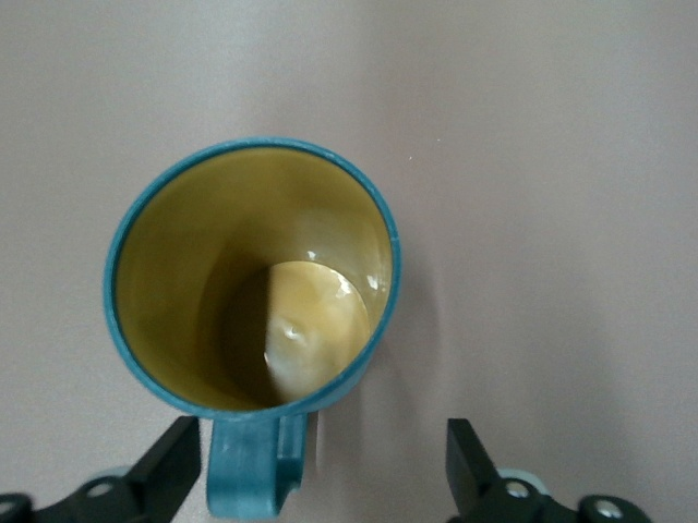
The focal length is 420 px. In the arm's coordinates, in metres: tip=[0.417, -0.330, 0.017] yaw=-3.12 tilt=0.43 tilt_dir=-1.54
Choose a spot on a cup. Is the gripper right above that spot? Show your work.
Cup: pixel (256, 278)
Spot straight below the gripper: (330, 424)
Offset right in the picture: about -0.037 m
Offset up in the picture: about 0.068 m
Picture right, in the arm's axes = (cos(yaw), sin(yaw)) = (cos(-3.12), sin(-3.12)) = (-1.000, -0.022)
Picture up, in the arm's axes = (-sin(yaw), cos(yaw)) = (0.022, -1.000)
Move = offset right * picture right + offset up * picture up = -0.037 * (-1.000, -0.022) + 0.068 * (0.022, -1.000) = (0.038, -0.067) m
Goal = tip + move = (0.417, -0.330) + (0.038, -0.067) = (0.455, -0.397) m
Length of the move = sqrt(0.038^2 + (-0.067)^2) = 0.077 m
Lined up (within 0.02 m)? 0.077 >= 0.02, so no
